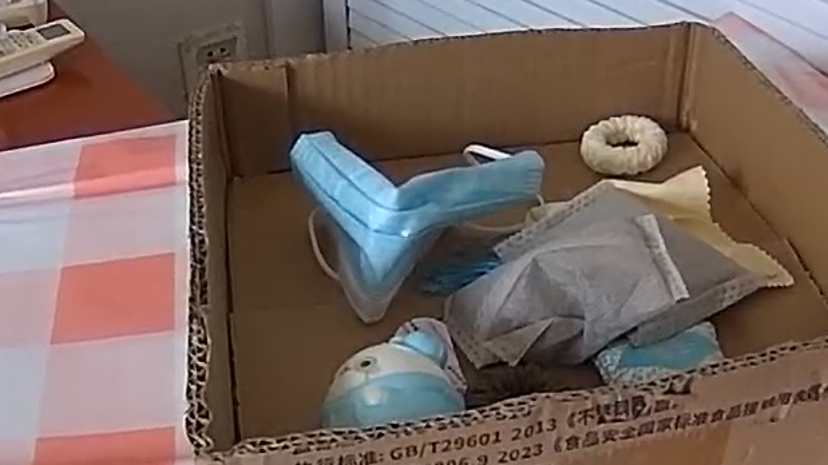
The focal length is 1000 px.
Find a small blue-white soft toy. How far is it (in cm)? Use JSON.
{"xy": [393, 385], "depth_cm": 29.6}
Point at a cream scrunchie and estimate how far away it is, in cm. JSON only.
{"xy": [624, 144], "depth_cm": 48.4}
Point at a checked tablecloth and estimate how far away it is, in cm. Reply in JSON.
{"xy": [46, 332], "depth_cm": 41.3}
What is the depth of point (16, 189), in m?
0.504
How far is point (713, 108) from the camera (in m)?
0.461
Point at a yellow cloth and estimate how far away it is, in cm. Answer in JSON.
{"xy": [735, 251], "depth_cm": 38.8}
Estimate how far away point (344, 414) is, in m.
0.298
